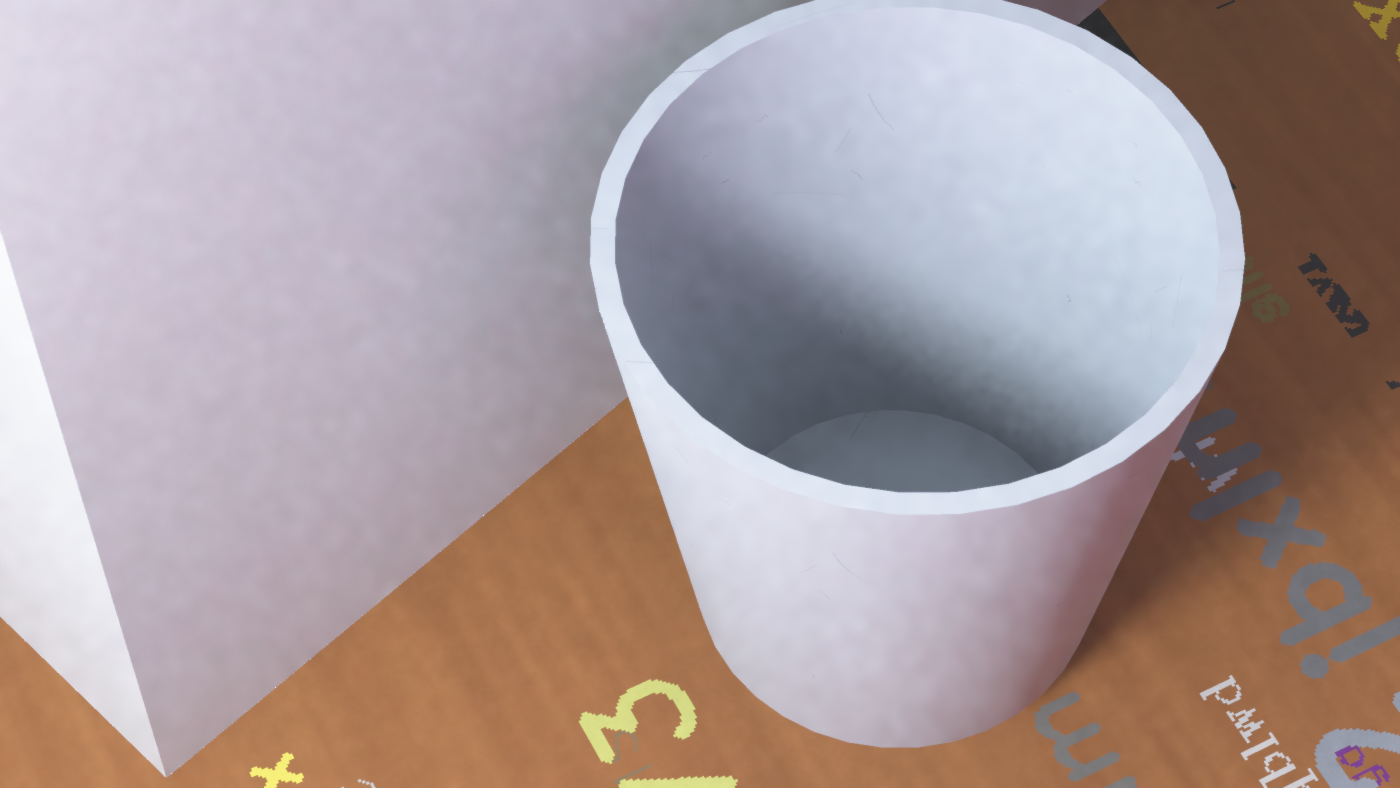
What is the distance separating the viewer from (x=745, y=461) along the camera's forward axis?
400mm

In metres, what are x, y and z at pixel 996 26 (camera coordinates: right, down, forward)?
(0.038, -0.047, 0.438)

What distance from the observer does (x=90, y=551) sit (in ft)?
1.378

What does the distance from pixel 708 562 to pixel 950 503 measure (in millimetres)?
52

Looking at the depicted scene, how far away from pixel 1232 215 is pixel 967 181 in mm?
50

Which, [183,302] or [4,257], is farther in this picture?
[183,302]

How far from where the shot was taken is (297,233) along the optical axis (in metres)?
0.407

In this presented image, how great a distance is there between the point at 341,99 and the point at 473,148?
32mm

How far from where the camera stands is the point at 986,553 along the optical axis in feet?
1.338

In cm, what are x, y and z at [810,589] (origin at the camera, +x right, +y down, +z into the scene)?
(1.4, 2.4, 42.2)

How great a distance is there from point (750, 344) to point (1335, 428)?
8.9cm

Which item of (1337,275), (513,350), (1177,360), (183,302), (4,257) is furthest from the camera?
(1337,275)

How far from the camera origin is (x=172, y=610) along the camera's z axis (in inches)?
17.31

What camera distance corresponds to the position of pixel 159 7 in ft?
1.182

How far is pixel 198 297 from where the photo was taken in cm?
40.0

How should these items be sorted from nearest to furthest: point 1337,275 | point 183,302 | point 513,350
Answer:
1. point 183,302
2. point 513,350
3. point 1337,275

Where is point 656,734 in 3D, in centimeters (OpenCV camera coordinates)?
(-0.6, 4.6, 46.9)

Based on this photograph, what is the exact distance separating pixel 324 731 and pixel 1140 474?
0.125 meters

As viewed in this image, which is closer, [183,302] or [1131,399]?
[183,302]

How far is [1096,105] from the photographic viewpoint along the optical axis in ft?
1.436

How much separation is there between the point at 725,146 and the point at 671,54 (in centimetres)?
1.5

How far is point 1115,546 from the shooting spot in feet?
1.421

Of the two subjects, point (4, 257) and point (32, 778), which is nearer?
point (4, 257)
